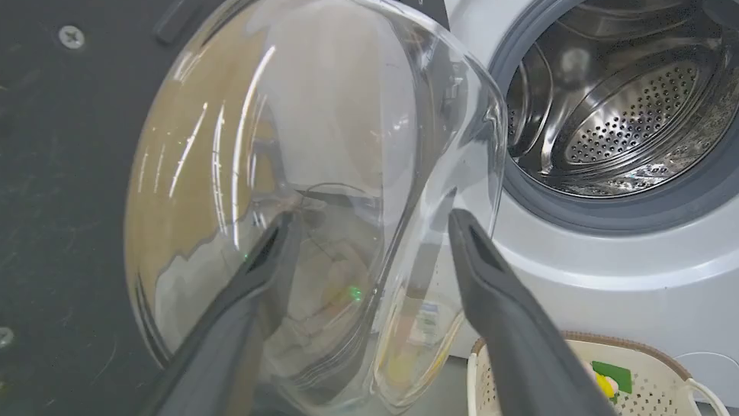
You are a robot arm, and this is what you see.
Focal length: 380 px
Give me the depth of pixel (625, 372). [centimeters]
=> 50.8 cm.
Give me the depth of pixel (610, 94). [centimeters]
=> 73.4 cm.
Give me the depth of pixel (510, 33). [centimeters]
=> 41.7 cm.
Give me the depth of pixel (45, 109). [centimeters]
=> 12.9 cm.
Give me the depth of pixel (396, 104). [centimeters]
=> 20.1 cm.
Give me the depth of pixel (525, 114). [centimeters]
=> 80.5 cm.
